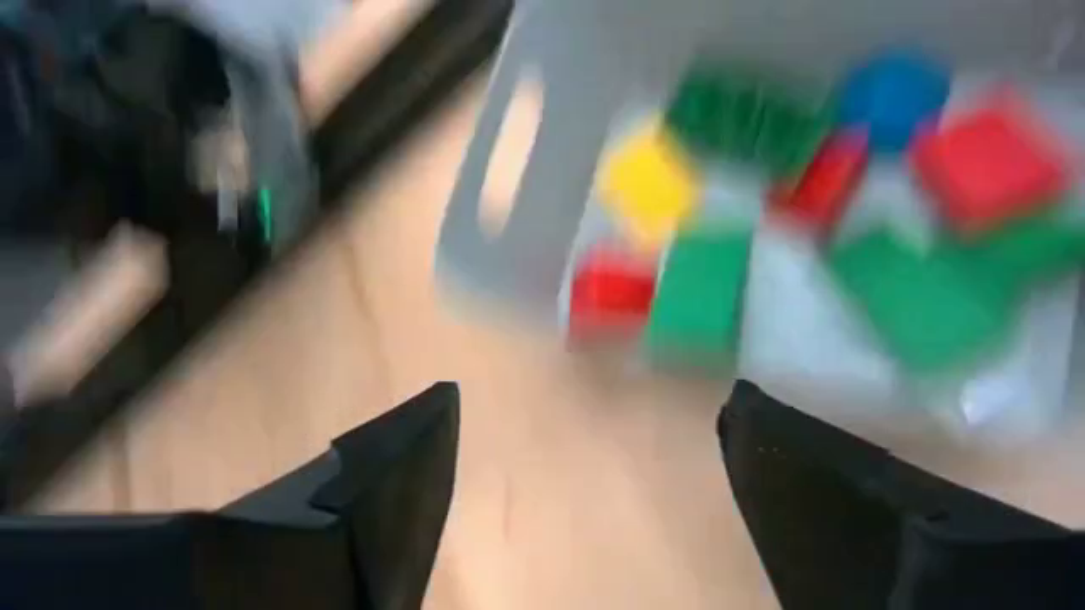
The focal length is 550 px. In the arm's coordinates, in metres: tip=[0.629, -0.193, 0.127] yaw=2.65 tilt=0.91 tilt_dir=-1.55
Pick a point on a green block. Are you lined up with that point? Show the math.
Green block: at (690, 336)
Going straight down, the gripper lands at: (743, 465)
Offset right in the picture: about -0.006 m
Offset up in the picture: about 0.043 m
Picture right, in the arm's axes = (cos(yaw), sin(yaw)) = (cos(2.65), sin(2.65)) = (-0.882, 0.472)
Picture up, in the arm's axes = (-sin(yaw), cos(yaw)) = (-0.472, -0.882)
Move = offset right * picture right + offset up * picture up = -0.006 * (-0.882, 0.472) + 0.043 * (-0.472, -0.882) = (-0.015, -0.041) m
New position = tip + move = (0.629, -0.193) + (-0.015, -0.041) = (0.614, -0.234) m
Distance to move = sqrt((-0.015)^2 + (-0.041)^2) = 0.044 m
Lined up (within 0.02 m)? 0.044 >= 0.02, so no
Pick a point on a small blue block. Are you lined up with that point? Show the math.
Small blue block: at (894, 92)
Going straight down, the gripper lands at: (743, 465)
Offset right in the picture: about 0.076 m
Offset up in the picture: about 0.123 m
Picture right, in the arm's axes = (cos(yaw), sin(yaw)) = (cos(2.65), sin(2.65)) = (-0.882, 0.472)
Picture up, in the arm's axes = (-sin(yaw), cos(yaw)) = (-0.472, -0.882)
Move = offset right * picture right + offset up * picture up = 0.076 * (-0.882, 0.472) + 0.123 * (-0.472, -0.882) = (-0.125, -0.073) m
New position = tip + move = (0.629, -0.193) + (-0.125, -0.073) = (0.504, -0.266) m
Distance to move = sqrt((-0.125)^2 + (-0.073)^2) = 0.145 m
Lined up (within 0.02 m)? 0.145 >= 0.02, so no
